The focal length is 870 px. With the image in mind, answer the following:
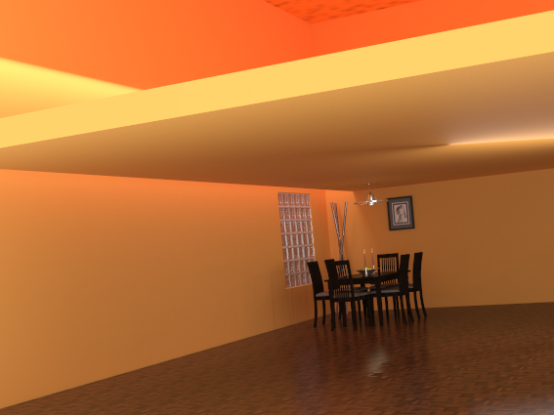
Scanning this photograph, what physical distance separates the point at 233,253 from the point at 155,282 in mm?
1685

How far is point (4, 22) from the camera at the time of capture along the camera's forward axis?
6739mm

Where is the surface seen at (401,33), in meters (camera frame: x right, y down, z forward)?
(1.70, -2.39, 12.21)

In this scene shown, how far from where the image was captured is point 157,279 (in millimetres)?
8352

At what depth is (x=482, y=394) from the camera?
17.4 feet

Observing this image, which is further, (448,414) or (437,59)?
(448,414)

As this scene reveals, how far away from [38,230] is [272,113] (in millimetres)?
2985

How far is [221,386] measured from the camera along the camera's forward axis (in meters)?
6.47

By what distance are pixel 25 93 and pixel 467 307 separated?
6928 millimetres

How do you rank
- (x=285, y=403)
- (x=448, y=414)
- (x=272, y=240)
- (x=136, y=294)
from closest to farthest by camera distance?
(x=448, y=414) < (x=285, y=403) < (x=136, y=294) < (x=272, y=240)

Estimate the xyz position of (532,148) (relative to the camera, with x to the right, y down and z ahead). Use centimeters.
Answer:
(236, -54, 820)

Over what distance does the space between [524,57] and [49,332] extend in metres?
4.51

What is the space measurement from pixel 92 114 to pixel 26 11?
2.79 metres

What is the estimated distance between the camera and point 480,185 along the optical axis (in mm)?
11737

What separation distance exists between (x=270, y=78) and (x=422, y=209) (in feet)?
26.7

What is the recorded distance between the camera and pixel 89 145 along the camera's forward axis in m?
5.18

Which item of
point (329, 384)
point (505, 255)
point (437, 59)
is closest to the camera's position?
point (437, 59)

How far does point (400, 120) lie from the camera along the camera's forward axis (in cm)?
536

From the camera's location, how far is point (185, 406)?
18.7ft

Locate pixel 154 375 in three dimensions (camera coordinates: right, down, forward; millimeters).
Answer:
(-1053, 1448, 7363)

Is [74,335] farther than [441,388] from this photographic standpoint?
Yes

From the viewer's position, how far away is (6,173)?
6.57m

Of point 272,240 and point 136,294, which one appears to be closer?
point 136,294
